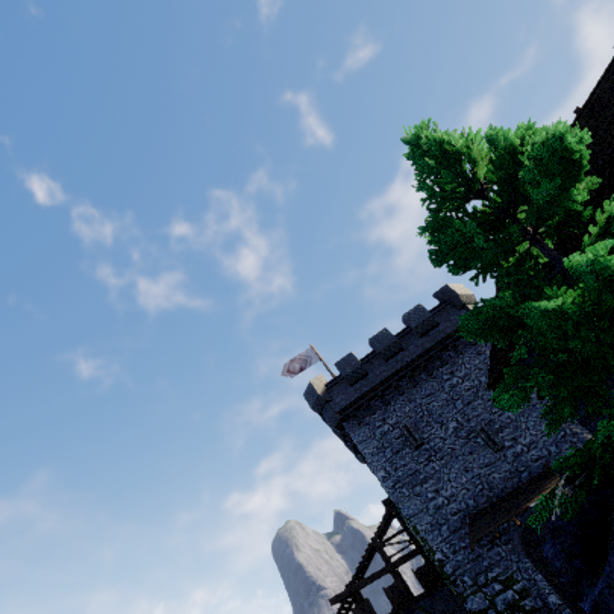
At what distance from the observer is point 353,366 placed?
97.1ft

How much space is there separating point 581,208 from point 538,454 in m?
19.6

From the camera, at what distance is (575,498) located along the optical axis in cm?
717

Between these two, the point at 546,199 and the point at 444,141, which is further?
the point at 444,141

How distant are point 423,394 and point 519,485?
6777 mm

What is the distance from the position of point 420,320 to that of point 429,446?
24.9 ft

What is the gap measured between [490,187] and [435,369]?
67.9ft

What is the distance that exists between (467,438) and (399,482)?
427 cm

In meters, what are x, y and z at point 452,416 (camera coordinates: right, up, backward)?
(7.88, -6.18, -26.70)

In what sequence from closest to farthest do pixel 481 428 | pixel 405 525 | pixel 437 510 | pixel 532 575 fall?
pixel 532 575
pixel 437 510
pixel 481 428
pixel 405 525

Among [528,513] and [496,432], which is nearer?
[528,513]

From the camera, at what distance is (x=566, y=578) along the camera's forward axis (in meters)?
7.30

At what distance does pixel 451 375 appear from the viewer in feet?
92.3

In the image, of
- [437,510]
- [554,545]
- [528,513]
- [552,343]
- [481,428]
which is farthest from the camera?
[481,428]

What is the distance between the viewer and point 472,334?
8.20m

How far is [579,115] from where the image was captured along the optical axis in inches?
479

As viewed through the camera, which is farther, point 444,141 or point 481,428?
point 481,428

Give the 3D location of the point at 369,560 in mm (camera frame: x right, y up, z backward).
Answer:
(3718, -15378, -27930)

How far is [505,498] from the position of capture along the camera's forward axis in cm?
2330

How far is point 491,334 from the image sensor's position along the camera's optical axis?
8.13 meters

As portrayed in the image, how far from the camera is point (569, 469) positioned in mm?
6559

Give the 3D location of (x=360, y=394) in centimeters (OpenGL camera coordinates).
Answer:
(310, -546, -2884)

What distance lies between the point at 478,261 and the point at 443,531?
1983cm
